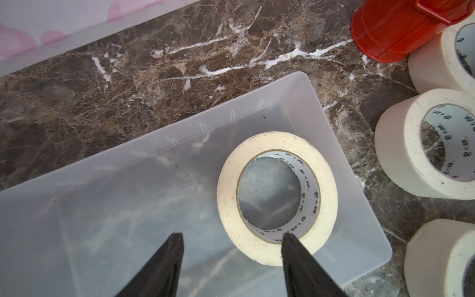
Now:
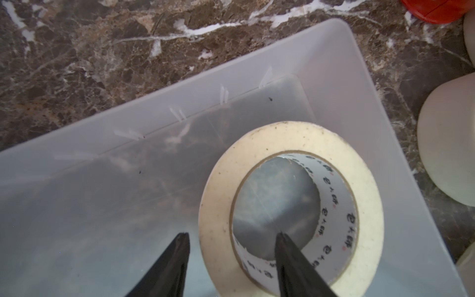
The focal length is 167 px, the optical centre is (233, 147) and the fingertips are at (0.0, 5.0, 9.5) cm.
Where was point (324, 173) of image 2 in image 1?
[299, 166]
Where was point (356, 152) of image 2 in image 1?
[317, 151]
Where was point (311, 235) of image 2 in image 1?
[295, 212]
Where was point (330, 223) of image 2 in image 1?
[306, 202]
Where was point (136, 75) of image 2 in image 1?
[174, 102]
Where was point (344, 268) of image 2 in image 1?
[311, 226]
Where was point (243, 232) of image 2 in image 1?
[245, 209]
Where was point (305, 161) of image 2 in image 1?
[286, 158]
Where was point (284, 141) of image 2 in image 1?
[270, 144]
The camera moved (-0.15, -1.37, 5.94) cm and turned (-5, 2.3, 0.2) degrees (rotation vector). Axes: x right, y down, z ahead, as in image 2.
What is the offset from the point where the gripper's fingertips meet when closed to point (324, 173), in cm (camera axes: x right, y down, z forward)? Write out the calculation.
Match in image 1: (299, 166)
Lens distortion: small
Corrected for the turn = (299, 166) rotated by (5, -2.3, -0.2) degrees = (291, 151)
Shift in x = 291 - 324 = -33 px
Pixels from centre = 291 - 233 = 58 px
Depth = (focal length * move right - pixels from centre * move ahead) / shift = (167 * (-0.15) - 58 * 5.94) / (-33) = (-25.05 - 344.52) / (-33) = -369.57 / (-33) = 11.2 cm
Right of the camera ~ 6.2 cm
Down from the camera ~ 1.6 cm
From the fingertips = (right, down, depth) - fingertips = (6.2, 1.6, 11.2) - (0.0, 5.0, 9.5) = (6.2, -3.4, 1.7) cm
Between the fingers? no
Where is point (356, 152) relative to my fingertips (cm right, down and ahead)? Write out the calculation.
Match in image 1: (317, 151)
Lens distortion: small
Corrected for the turn = (317, 151) rotated by (5, -2.3, -0.2) degrees = (309, 136)
Shift in x = 309 - 356 = -47 px
Pixels from centre = 309 - 233 = 76 px
Depth = (focal length * move right - pixels from centre * move ahead) / shift = (167 * (-0.15) - 76 * 5.94) / (-47) = (-25.05 - 451.44) / (-47) = -476.49 / (-47) = 10.1 cm
Right of the camera = (x - centre x) * depth / focal length = (356 - 233) * 10.1 / 167 = 7.4 cm
Down from the camera = (y - centre y) * depth / focal length = (152 - 147) * 10.1 / 167 = 0.3 cm
From the fingertips = (right, down, depth) - fingertips = (7.4, 0.3, 10.1) - (0.0, 5.0, 9.5) = (7.4, -4.7, 0.6) cm
Between the fingers? no
